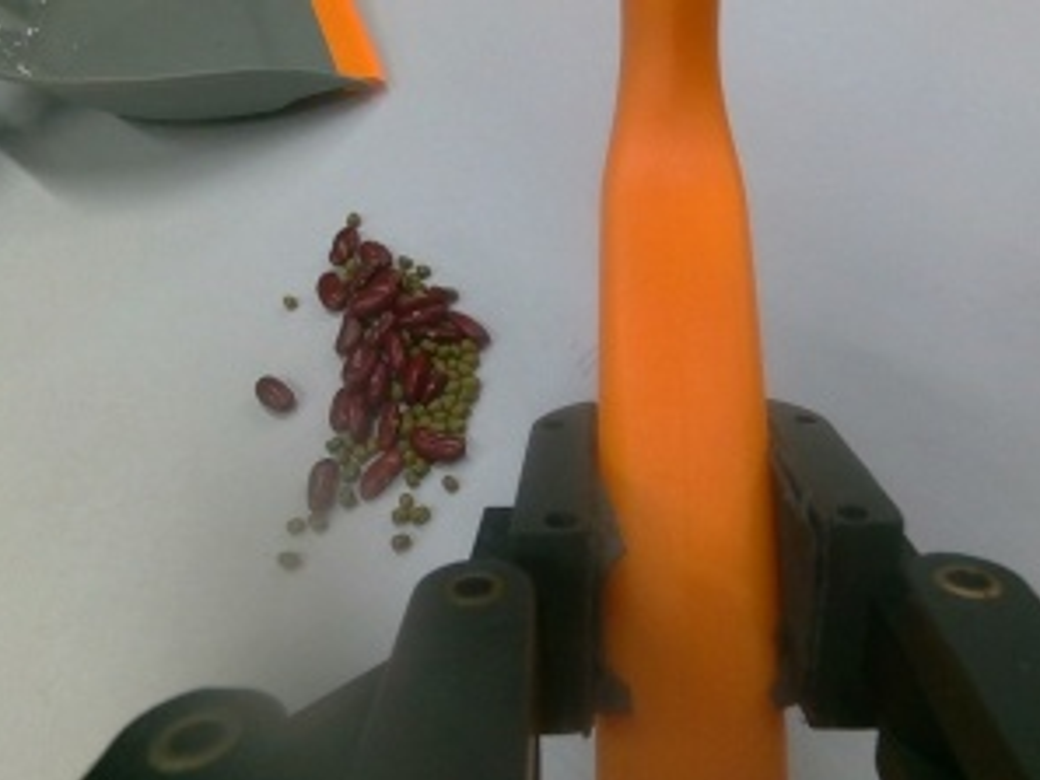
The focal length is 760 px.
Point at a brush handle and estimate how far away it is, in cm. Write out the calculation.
Pixel: (677, 264)
Edges: (597, 419), (768, 419)
Apparent size = 768 - 597 = 171 px
Real size ≈ 2.1 cm
Distance from the camera = focal length * real size / apparent size = 760 * 2.1 / 171 = 9.3 cm
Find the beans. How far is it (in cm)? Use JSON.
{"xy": [390, 376], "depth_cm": 22.4}
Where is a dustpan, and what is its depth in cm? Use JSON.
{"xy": [162, 54], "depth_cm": 33.0}
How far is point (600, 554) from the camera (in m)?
0.084
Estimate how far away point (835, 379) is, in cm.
20.6
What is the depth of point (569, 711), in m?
0.078
